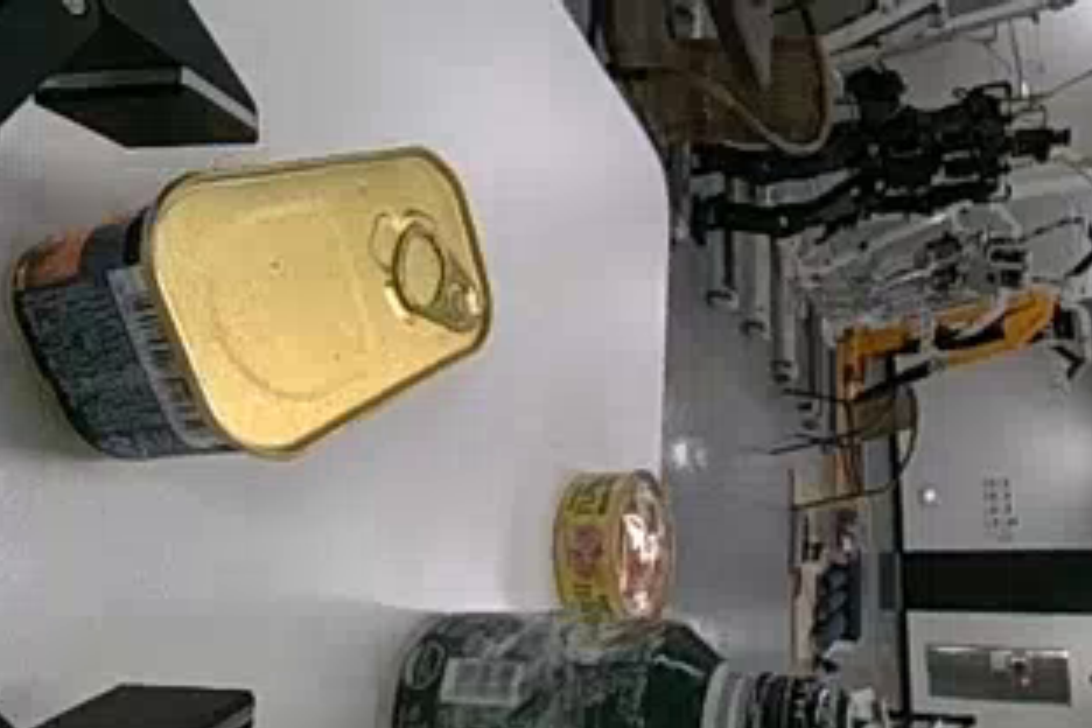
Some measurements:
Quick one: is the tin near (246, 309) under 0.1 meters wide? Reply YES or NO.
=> YES.
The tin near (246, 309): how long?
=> Looks like 0.107 meters.
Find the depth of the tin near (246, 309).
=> Roughly 0.146 meters.
